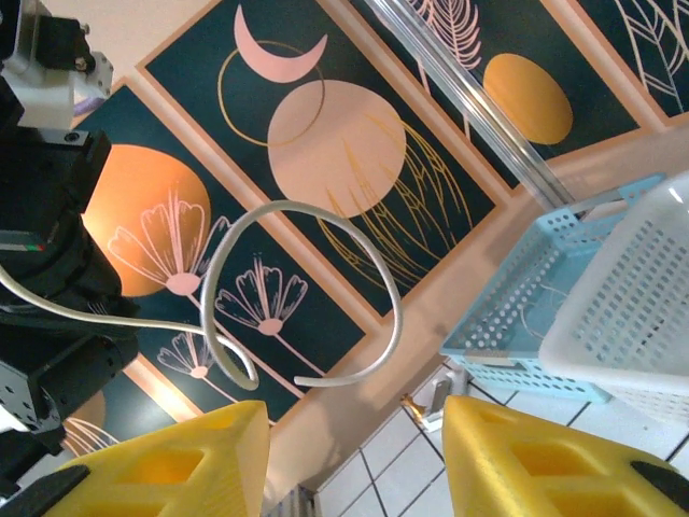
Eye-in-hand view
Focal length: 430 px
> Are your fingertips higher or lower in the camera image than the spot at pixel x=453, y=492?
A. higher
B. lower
A
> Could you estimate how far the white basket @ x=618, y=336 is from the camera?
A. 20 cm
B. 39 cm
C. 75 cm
B
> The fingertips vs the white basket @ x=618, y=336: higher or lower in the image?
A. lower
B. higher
A
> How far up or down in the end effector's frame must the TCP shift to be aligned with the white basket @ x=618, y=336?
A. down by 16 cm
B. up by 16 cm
A
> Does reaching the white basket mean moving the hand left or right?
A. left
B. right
B
